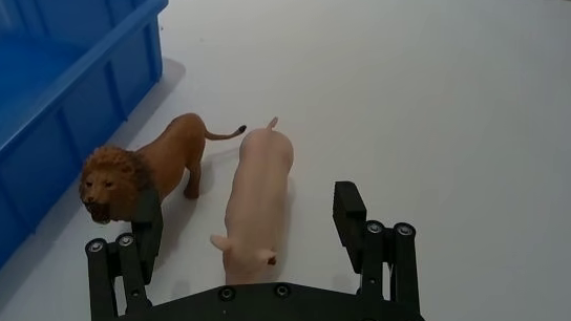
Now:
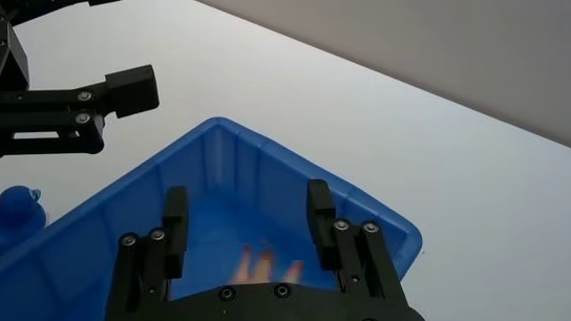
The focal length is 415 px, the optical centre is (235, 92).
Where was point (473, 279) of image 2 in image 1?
[241, 47]
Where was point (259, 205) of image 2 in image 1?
[49, 34]
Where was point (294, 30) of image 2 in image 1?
out of view
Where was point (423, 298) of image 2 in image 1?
[199, 67]
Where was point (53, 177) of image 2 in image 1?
out of view
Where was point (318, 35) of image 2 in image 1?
out of view
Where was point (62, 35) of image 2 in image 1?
out of view
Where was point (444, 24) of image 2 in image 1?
out of view
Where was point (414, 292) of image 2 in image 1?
[192, 65]
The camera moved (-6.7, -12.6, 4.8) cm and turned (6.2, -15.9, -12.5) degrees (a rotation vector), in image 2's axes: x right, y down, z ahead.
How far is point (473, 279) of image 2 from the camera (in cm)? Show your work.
Same point in image 1: (241, 47)
Lens distortion: small
Corrected for the turn = (241, 47) rotated by (-6.2, 15.9, 12.5) degrees = (364, 106)
Shift in y = 106 − 279 = -173 px
Pixels from centre = 106 − 92 = 14 px
Depth = (focal length × move down − pixels from centre × move ahead) / shift = (415 × (-12.6) − 14 × 4.8) / (-173) = (-5229 − 67.2) / (-173) = -5296.2 / (-173) = 30.6 cm
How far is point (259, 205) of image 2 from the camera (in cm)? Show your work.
Same point in image 1: (49, 34)
Lens distortion: small
Corrected for the turn = (49, 34) rotated by (-6.2, 15.9, 12.5) degrees = (186, 58)
Shift in y = 58 − 205 = -147 px
Pixels from centre = 58 − 92 = -34 px
Depth = (focal length × move down − pixels from centre × move ahead) / shift = (415 × (-12.6) − (-34) × 4.8) / (-147) = (-5229 − (-163.2)) / (-147) = -5065.8 / (-147) = 34.5 cm
